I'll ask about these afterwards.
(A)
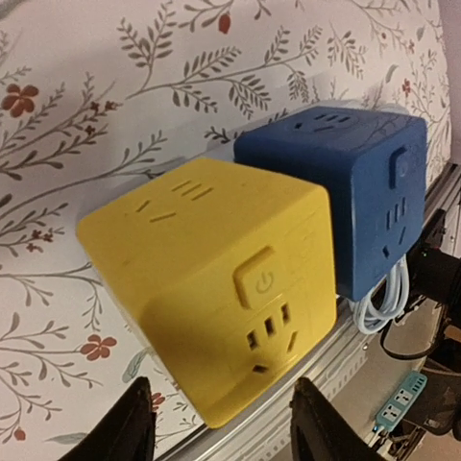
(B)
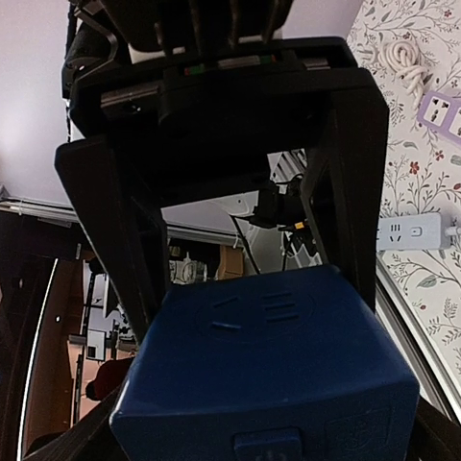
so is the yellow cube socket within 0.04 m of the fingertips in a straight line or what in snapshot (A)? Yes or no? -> No.
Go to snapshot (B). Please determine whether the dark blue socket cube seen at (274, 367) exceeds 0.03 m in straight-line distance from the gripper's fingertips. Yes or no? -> Yes.
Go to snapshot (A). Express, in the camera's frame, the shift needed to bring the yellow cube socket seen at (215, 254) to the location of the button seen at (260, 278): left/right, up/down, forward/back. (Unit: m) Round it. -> right: 0.01 / down: 0.01 / forward: 0.01
